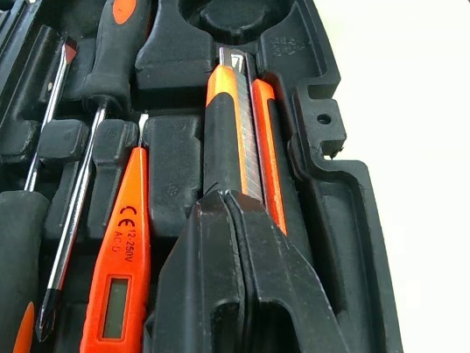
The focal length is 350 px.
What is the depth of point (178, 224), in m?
0.118
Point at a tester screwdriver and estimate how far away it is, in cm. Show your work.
Position in the image: (115, 299)
Edges: (99, 252), (150, 260)
Size in pixels = √((150 − 99)² + (260 − 252)²) = 52 px
Physical size ≈ 1.7 cm
Distance from the camera = focal length × physical size / size in pixels = 350 × 1.7 / 52 = 11.4 cm
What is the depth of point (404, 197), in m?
0.143
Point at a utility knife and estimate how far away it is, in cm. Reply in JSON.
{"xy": [235, 132], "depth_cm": 12.6}
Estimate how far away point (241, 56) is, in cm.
15.5
